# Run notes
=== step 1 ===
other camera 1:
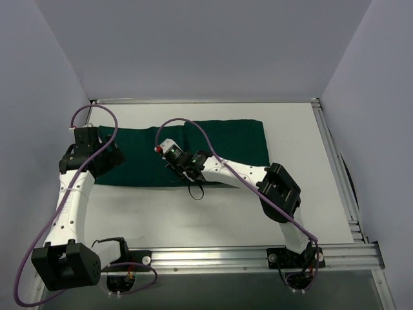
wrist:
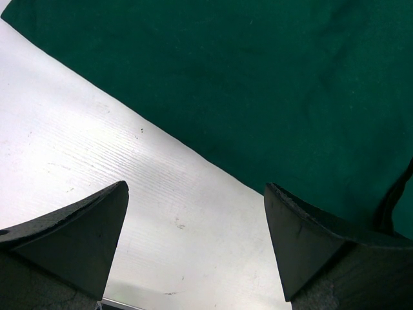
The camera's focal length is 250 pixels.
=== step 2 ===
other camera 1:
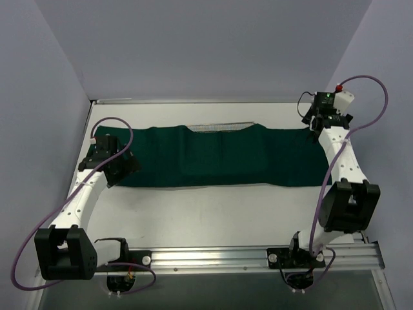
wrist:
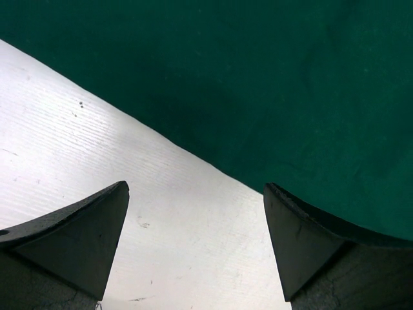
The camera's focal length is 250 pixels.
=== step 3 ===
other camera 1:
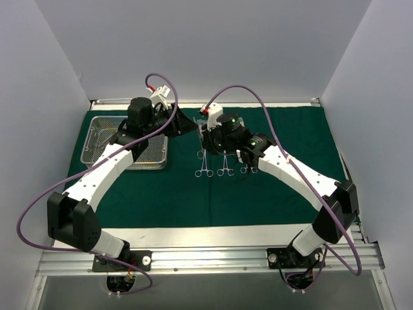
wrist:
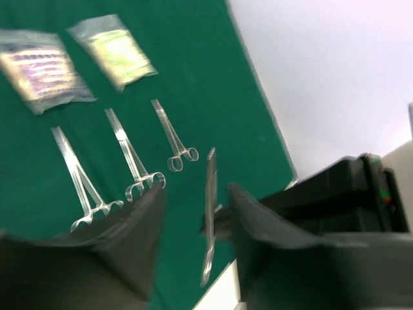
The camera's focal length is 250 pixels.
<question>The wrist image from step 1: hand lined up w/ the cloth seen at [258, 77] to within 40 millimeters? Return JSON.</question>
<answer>{"value": false}</answer>
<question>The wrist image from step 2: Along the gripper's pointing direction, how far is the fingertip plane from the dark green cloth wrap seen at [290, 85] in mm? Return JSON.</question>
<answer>{"value_mm": 125}</answer>
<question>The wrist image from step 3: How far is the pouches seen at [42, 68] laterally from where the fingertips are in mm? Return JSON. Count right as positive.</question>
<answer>{"right_mm": -208}</answer>
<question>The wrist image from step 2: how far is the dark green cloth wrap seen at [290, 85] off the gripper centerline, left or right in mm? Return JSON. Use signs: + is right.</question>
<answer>{"right_mm": 84}</answer>
